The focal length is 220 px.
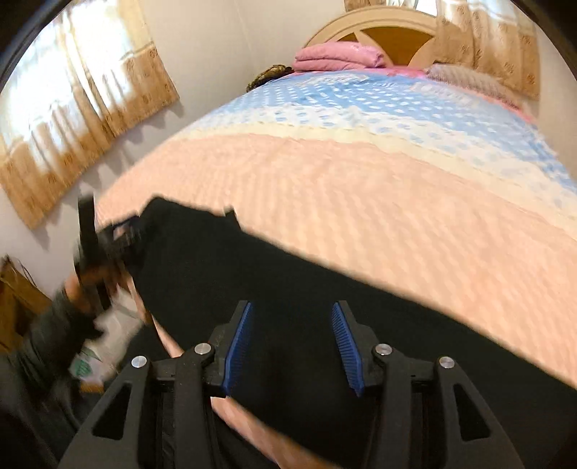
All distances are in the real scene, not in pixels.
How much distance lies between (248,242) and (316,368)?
145mm

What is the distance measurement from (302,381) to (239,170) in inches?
15.11

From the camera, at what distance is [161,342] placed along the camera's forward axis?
0.308 m

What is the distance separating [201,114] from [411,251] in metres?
2.042

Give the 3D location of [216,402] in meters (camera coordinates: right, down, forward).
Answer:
(-0.076, 0.160, 0.181)

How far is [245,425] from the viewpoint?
0.528 ft

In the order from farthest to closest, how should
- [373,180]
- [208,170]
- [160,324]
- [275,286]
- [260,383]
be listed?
[208,170]
[373,180]
[160,324]
[275,286]
[260,383]

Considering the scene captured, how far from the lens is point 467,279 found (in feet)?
0.532

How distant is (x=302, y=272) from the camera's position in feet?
0.653

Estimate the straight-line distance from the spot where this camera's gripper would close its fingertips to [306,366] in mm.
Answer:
65

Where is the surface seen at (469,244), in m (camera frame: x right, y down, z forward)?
(0.200, -0.004, 0.186)

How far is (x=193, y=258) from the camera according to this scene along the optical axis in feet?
0.842

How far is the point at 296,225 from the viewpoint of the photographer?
0.258 metres

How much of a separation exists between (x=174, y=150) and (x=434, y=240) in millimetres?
763

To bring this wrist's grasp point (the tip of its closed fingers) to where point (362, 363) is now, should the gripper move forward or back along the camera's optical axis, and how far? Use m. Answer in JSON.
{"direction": "back", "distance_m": 0.061}

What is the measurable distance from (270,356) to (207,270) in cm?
12.3

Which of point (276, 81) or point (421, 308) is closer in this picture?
point (421, 308)

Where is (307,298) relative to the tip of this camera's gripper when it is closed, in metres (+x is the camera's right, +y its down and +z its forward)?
(0.014, 0.006, 0.056)

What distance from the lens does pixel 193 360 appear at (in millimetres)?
66

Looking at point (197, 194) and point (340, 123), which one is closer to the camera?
point (197, 194)

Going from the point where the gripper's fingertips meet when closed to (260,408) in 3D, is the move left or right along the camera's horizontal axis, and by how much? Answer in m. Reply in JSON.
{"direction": "left", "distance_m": 0.027}

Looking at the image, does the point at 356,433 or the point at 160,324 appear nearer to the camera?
the point at 356,433

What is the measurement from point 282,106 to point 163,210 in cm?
53.0

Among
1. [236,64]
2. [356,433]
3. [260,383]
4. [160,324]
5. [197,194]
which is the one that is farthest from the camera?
[236,64]

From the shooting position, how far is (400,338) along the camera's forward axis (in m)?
0.142

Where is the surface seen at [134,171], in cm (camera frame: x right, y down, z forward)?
(-57.7, -28.6, 63.6)

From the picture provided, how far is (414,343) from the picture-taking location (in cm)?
13.6
